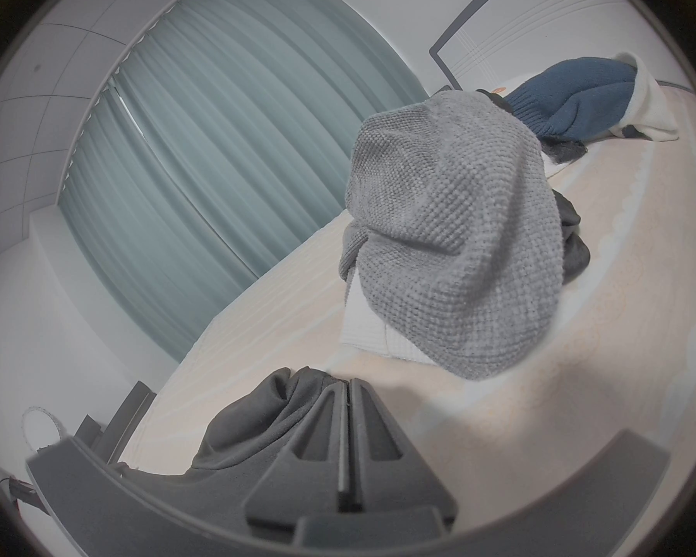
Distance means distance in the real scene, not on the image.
Q: What is the distance between the point at (396, 99) and the point at (191, 329), measured point to point? Reply in plain English.
A: roughly 2519 mm
Q: the depth at the point at (420, 254)? Reply in plain English.
A: About 90 mm from the camera.
Q: Could you estimate how far the point at (426, 373) is from the camera? Reply in plain English.
A: 101 mm, roughly.
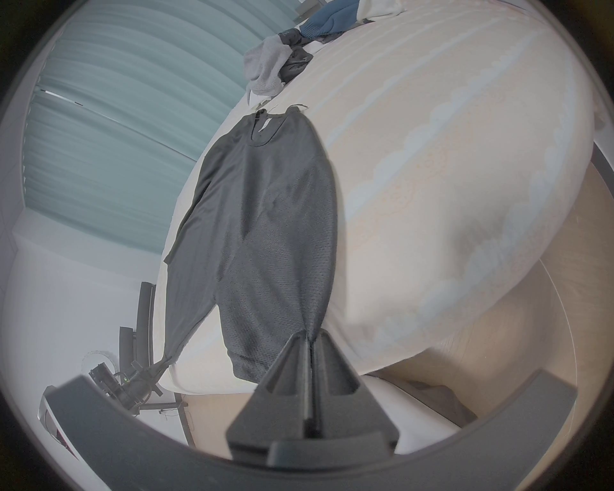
Q: What is the distance between the point at (437, 177) and the point at (393, 107), measured point to point? Reply in plain English.
A: roughly 81 mm
Q: the depth at the point at (295, 195)? Reply in plain English.
A: About 135 mm from the camera.
Q: Could you estimate how far the point at (437, 177) is from the camera? Reply in plain English.
A: 73 mm, roughly.
